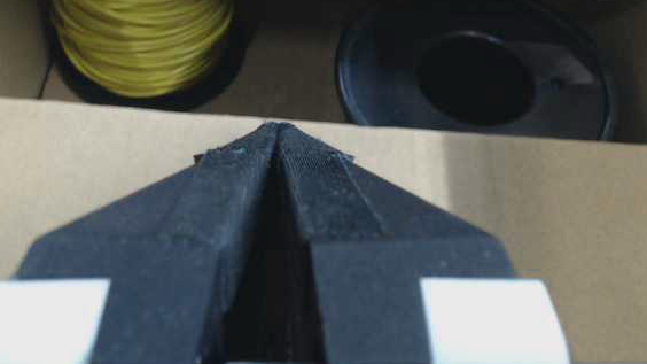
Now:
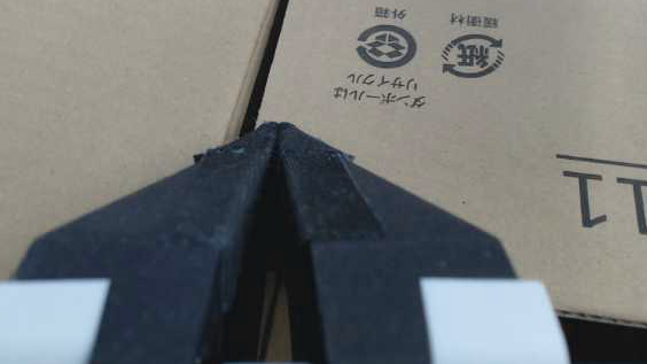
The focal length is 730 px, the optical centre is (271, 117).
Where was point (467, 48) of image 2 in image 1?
out of view
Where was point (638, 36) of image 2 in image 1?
out of view
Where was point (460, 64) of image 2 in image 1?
out of view
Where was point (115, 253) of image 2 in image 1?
on the gripper
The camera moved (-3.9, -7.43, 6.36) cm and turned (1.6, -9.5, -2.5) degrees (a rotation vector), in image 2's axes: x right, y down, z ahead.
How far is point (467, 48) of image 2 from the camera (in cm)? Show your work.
Match in image 1: out of view, so can't triangulate
Estimated depth ≈ 16.9 cm
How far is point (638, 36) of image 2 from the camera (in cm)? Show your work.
Match in image 1: out of view, so can't triangulate
Estimated depth ≈ 17.9 cm
